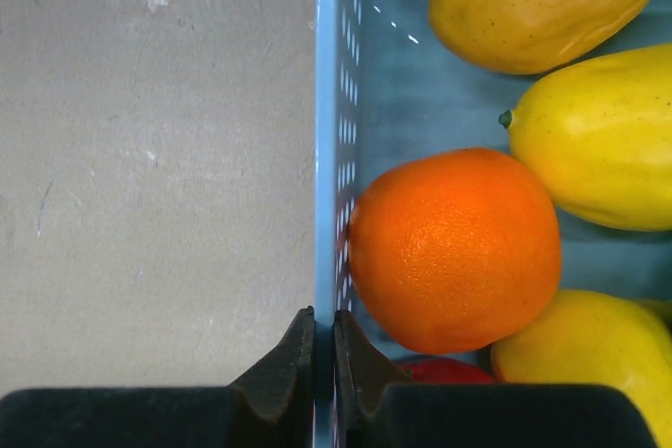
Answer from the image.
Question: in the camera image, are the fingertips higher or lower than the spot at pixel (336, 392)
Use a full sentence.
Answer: The fingertips are higher in the camera image.

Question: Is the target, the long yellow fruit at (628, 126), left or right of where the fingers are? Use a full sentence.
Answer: Aligning the TCP with the long yellow fruit at (628, 126) requires a shift to the right.

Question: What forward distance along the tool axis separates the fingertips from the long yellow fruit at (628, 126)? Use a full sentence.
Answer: Along where the gripper points, the separation between its tips and the long yellow fruit at (628, 126) is 33 mm.

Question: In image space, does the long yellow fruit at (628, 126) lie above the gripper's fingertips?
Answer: Yes.

